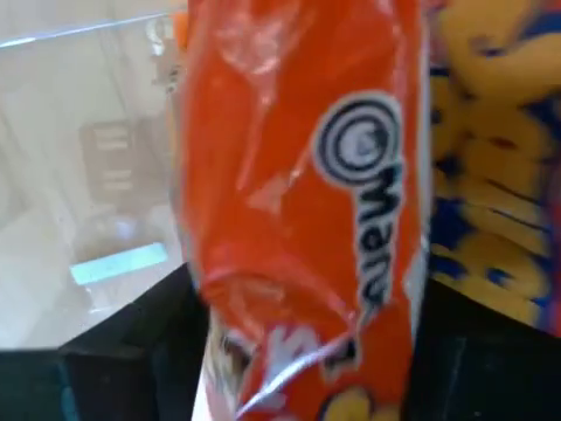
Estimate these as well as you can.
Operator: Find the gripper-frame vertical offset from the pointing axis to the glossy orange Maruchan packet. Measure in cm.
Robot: 4.6 up
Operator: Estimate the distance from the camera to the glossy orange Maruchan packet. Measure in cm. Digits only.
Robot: 5.2
